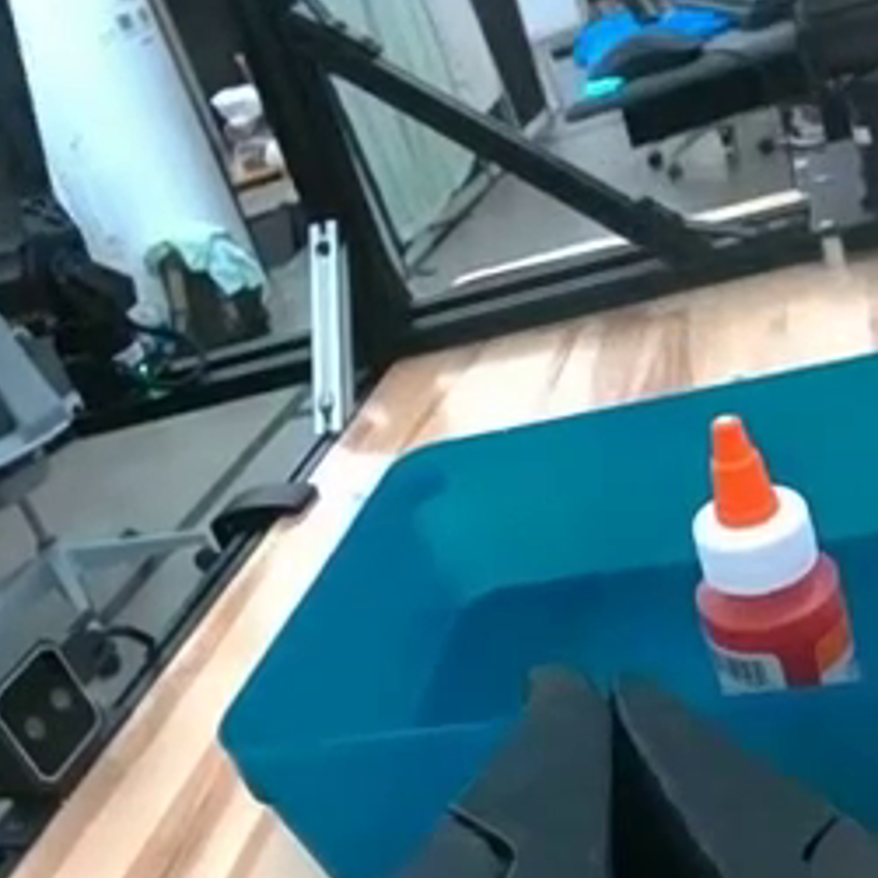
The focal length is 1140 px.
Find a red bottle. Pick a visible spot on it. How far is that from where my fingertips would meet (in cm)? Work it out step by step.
Where the fingertips would meet: pixel (604, 713), depth ≈ 10.9 cm
Red bottle: pixel (774, 603), depth ≈ 26.5 cm
Forward = object depth - fingertip depth = 26.5 - 10.9 = 15.6 cm
Right of the fingertips ≈ 5.5 cm
Down from the fingertips ≈ 0.1 cm
Total distance = √(forward² + right² + down²) = √(15.6² + 5.5² + 0.1²) = 16.5 cm
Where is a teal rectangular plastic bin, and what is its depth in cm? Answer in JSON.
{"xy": [508, 564], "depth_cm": 47.2}
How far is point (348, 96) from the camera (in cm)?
75.7
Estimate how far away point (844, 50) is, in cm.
65.0
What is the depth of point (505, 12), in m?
5.055
